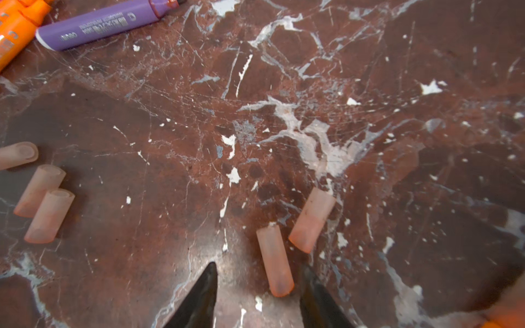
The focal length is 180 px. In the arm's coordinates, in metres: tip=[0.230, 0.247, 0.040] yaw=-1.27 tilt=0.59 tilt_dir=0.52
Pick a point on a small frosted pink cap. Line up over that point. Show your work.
Small frosted pink cap: pixel (275, 260)
Spot straight below the gripper: (259, 253)
Offset right in the picture: about 0.011 m
Offset up in the picture: about -0.002 m
Picture right, in the arm's axes = (cos(yaw), sin(yaw)) = (cos(-1.27), sin(-1.27)) = (0.296, -0.955)
Picture up, in the arm's axes = (-sin(yaw), cos(yaw)) = (0.955, 0.296)
Move = offset right * picture right + offset up * picture up = 0.011 * (0.296, -0.955) + (-0.002) * (0.955, 0.296) = (0.001, -0.011) m
New position = tip + move = (0.230, 0.247) + (0.001, -0.011) = (0.231, 0.236) m
Length of the move = sqrt(0.001^2 + (-0.011)^2) = 0.011 m
Lined up before the move (within 0.02 m)? 0.011 < 0.02, so yes
